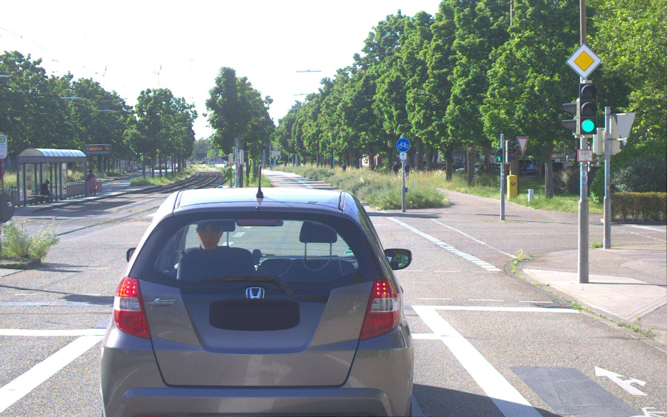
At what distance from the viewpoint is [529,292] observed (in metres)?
18.1

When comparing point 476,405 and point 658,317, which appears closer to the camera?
point 476,405

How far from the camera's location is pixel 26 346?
11366 millimetres

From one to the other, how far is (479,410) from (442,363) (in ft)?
7.36

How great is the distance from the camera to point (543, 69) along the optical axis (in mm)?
54156

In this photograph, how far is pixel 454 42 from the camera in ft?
254

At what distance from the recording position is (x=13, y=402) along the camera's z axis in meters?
8.35

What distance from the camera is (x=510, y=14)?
66.4m

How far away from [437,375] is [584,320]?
4.93 metres

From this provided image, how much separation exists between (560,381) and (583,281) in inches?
402

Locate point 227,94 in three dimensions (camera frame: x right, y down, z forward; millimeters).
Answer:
(-4958, -5217, 56973)

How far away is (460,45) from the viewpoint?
252 feet

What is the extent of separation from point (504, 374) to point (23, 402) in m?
3.96

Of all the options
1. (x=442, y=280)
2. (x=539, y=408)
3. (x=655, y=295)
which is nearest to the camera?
(x=539, y=408)

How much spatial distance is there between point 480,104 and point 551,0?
12264 mm

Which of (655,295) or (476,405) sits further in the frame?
(655,295)

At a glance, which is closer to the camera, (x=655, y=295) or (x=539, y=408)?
(x=539, y=408)

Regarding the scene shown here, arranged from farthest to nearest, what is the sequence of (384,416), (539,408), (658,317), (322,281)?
(658,317), (539,408), (322,281), (384,416)

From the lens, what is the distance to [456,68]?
75.7m

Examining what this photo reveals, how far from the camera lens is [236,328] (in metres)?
5.95

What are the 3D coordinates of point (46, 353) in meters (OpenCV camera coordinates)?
(-2.60, 1.35, 10.87)

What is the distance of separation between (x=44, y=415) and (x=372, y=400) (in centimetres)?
296

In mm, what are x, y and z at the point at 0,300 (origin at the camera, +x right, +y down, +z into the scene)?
(-4403, 1268, 15842)
